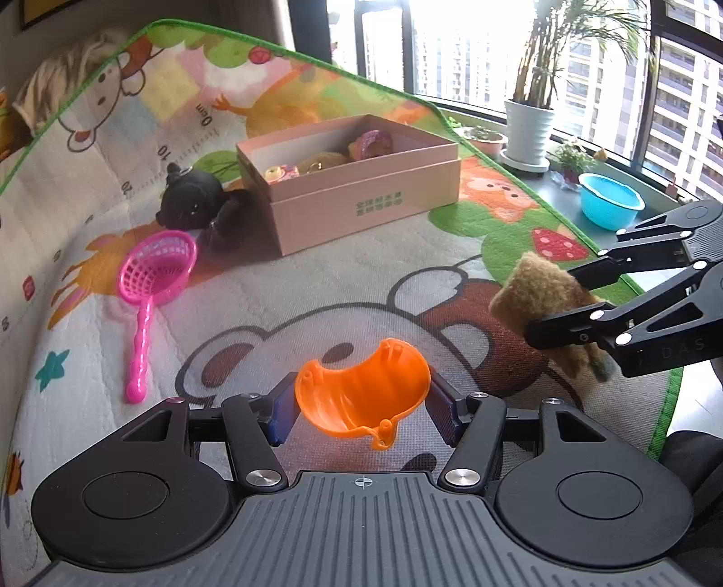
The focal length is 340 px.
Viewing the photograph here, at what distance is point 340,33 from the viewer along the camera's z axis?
274.8 centimetres

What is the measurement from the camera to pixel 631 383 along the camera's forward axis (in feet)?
0.54

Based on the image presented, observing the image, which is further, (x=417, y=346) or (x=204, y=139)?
(x=204, y=139)

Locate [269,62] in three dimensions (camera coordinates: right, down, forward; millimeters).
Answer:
(-169, -431, 492)

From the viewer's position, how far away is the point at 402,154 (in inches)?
11.20

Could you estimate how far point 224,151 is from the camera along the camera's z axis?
52.6cm

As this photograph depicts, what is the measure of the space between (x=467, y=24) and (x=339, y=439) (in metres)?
2.88

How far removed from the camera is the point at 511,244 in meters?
0.29

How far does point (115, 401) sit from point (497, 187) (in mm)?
445

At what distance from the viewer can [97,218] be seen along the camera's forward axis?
0.45 metres

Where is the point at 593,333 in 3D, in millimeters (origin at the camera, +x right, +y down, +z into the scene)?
(111, 17, 134)

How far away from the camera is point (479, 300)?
23.6 centimetres

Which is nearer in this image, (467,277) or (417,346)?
(417,346)

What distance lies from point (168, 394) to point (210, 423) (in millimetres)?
134

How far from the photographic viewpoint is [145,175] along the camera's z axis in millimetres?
509

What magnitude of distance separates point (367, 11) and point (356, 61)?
23.63 inches

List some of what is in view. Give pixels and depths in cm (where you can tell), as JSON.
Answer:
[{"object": "cartoon-printed play mat", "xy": [316, 289], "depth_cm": 25.8}, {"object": "black plush toy", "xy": [194, 203], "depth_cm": 30.1}, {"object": "pink toy strainer", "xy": [154, 289]}, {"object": "pink cardboard box", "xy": [362, 203], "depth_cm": 29.4}]

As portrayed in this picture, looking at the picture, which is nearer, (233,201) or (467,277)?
(467,277)
